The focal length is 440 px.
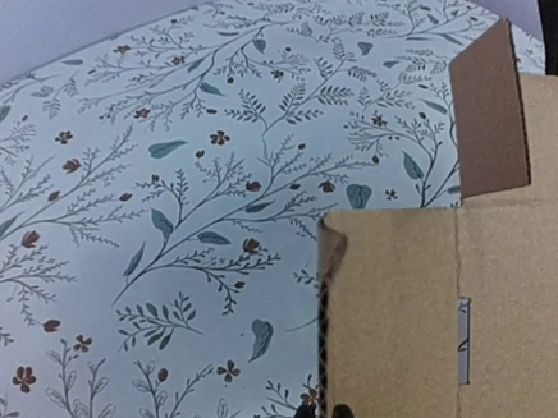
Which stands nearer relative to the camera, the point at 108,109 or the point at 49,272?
the point at 49,272

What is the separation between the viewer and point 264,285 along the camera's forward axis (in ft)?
0.904

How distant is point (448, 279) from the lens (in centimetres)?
12.4

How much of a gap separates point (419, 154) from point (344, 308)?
0.894 feet

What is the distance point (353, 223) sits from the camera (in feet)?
0.383

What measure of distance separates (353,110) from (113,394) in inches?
11.99

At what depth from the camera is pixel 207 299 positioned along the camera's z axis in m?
0.268

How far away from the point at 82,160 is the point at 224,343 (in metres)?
0.197

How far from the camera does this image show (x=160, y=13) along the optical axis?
49.0 cm

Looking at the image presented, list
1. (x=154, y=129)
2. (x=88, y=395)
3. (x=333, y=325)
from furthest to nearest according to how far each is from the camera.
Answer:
(x=154, y=129)
(x=88, y=395)
(x=333, y=325)

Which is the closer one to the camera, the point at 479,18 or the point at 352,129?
the point at 352,129

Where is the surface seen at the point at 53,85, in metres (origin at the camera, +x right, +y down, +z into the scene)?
(-0.239, -0.127, 0.405)

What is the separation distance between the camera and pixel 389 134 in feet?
1.216

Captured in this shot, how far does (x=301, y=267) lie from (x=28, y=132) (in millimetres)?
282

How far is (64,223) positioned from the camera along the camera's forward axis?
11.77 inches

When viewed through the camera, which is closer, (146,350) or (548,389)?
(548,389)

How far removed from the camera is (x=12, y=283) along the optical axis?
266 millimetres

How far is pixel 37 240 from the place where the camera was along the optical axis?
0.289 metres

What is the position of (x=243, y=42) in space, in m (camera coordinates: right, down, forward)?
(-0.041, -0.183, 0.457)

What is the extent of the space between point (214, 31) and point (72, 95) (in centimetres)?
17.8

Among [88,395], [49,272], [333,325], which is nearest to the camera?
[333,325]

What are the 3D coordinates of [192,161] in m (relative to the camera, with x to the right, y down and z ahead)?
(-0.069, -0.037, 0.341)

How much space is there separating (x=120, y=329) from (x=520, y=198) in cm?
23.0
